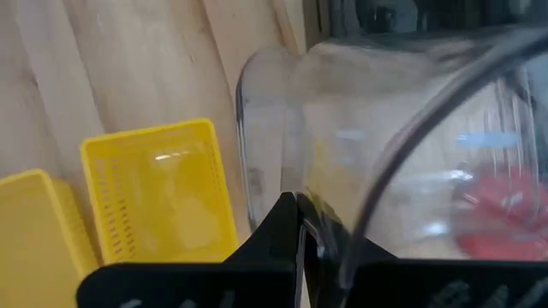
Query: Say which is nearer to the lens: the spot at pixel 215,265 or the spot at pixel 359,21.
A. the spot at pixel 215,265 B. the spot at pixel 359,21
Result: A
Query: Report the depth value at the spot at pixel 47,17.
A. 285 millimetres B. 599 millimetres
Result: A
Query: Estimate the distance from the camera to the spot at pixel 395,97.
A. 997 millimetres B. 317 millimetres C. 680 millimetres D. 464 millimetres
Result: B
